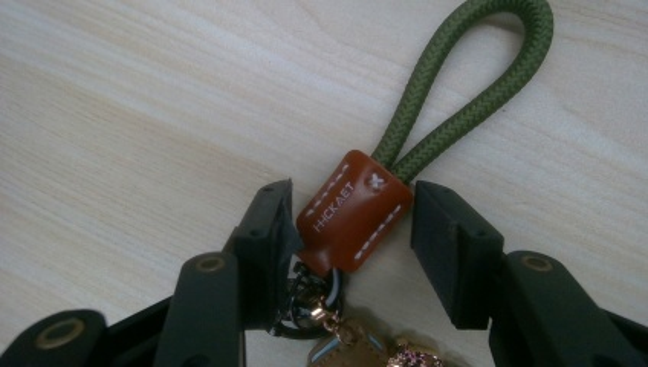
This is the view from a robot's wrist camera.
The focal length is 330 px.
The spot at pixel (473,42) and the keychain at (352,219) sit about 67 millimeters from each other.
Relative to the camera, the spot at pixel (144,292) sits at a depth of 127 millimeters.
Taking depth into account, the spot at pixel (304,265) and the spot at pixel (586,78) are 104 millimeters apart.
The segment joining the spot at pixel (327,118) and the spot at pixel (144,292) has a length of 96 millimeters.
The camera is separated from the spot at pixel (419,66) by 101 millimeters.
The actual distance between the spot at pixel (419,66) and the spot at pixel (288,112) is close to 45 millimeters.
